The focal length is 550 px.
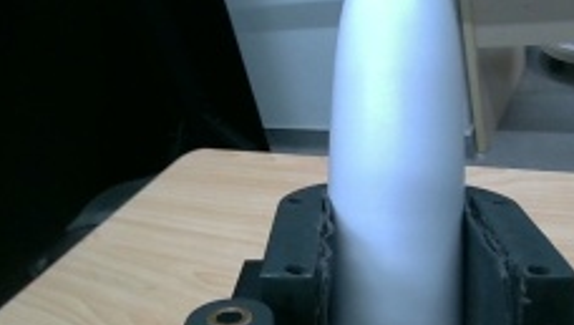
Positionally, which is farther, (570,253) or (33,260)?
(33,260)

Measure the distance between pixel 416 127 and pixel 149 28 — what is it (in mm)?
1446

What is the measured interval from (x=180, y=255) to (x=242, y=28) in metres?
1.25

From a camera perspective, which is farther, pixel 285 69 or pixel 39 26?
pixel 285 69

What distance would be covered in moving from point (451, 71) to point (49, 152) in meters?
1.33

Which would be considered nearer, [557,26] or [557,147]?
[557,26]

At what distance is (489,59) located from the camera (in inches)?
59.09

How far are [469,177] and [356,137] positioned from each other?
1.285 ft

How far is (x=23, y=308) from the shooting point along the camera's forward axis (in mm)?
476

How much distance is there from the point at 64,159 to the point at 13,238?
0.21m

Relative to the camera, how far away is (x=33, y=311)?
1.531ft

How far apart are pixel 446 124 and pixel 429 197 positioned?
1.2 cm

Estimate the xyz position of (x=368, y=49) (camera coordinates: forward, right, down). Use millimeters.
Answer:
(90, 14, -18)

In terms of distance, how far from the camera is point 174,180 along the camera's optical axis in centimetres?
59.9

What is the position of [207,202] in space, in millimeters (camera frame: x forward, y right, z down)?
(538, -75, 40)

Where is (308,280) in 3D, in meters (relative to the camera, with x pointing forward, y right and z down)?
(0.070, 0.003, 0.015)

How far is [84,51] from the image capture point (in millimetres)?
1362

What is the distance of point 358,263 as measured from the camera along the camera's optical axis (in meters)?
0.09

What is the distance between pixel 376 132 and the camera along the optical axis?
8.7 centimetres

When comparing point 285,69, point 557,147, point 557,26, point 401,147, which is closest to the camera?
point 401,147

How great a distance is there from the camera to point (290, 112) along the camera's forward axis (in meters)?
1.72

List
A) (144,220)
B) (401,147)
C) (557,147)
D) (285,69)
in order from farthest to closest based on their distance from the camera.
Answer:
(285,69) → (557,147) → (144,220) → (401,147)

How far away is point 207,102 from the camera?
160.4 cm
